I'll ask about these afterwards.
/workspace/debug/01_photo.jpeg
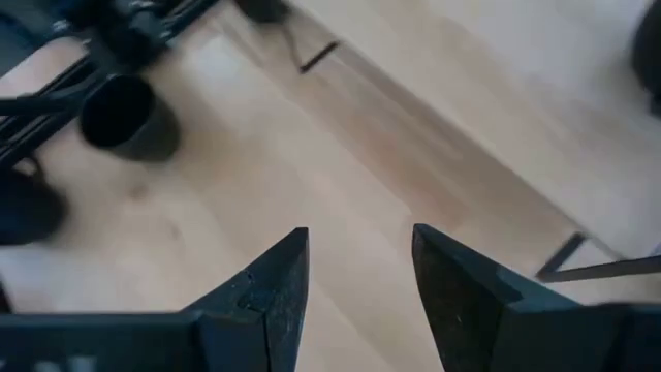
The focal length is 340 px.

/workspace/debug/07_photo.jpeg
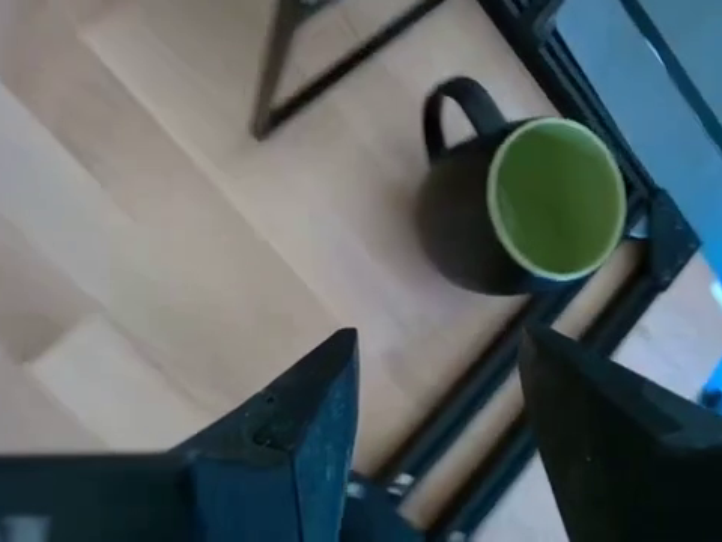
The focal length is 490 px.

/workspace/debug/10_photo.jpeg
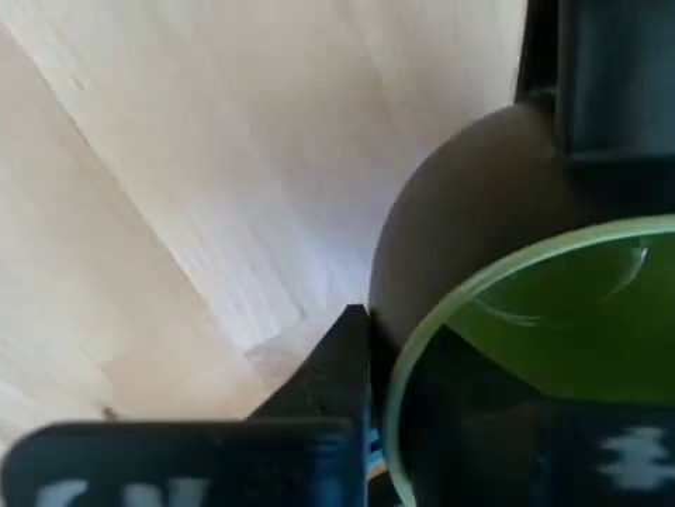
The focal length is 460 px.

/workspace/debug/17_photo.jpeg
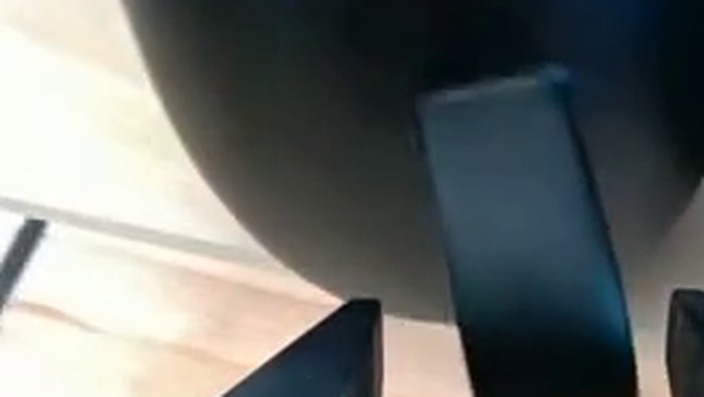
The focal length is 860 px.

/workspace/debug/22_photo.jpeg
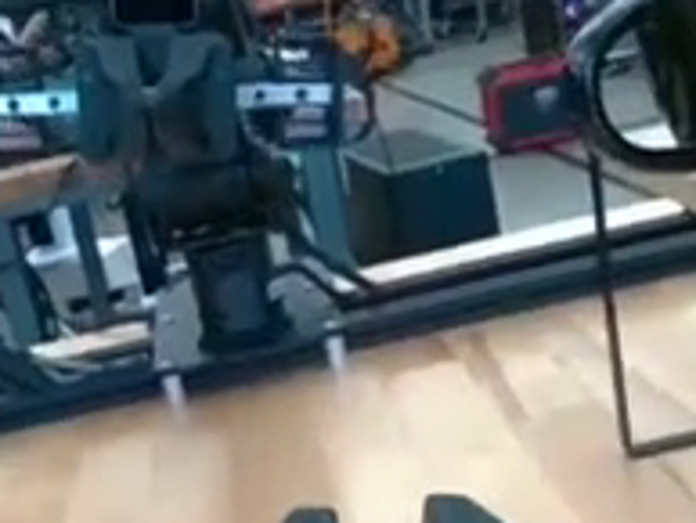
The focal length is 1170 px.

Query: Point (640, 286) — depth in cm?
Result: 76.9 cm.
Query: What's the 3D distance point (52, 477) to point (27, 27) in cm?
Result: 24.3 cm or so.
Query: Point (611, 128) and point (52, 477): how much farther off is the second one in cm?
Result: Estimated 16.5 cm.
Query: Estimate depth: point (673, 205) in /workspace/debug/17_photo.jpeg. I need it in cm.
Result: About 13.3 cm.
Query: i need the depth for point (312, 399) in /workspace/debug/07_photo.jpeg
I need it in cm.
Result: Point (312, 399) in /workspace/debug/07_photo.jpeg sits about 7.2 cm away.
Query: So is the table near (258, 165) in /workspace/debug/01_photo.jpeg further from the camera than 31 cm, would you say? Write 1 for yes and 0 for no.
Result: 1
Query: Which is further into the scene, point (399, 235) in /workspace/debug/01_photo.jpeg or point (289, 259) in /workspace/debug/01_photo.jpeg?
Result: Point (399, 235) in /workspace/debug/01_photo.jpeg sits farther back.
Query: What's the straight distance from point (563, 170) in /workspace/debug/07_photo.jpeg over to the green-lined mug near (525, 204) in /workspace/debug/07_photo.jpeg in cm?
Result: Around 3.1 cm, point to point.
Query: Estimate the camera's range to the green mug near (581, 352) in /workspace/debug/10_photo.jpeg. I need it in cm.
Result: It's about 12.8 cm away.
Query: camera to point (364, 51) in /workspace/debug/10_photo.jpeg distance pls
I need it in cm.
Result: The camera is 14.9 cm from point (364, 51) in /workspace/debug/10_photo.jpeg.
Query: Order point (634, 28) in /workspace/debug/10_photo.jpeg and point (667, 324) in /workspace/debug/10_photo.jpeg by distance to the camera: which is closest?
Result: Point (634, 28) in /workspace/debug/10_photo.jpeg is nearer the lens.
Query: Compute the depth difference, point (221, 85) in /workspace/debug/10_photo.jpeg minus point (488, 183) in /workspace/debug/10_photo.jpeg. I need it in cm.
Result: Around 6.1 cm deeper.
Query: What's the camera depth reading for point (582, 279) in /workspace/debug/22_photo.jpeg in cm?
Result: Estimated at 78.8 cm.
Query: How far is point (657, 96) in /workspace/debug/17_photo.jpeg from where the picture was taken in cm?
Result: Roughly 11.2 cm from the viewpoint.
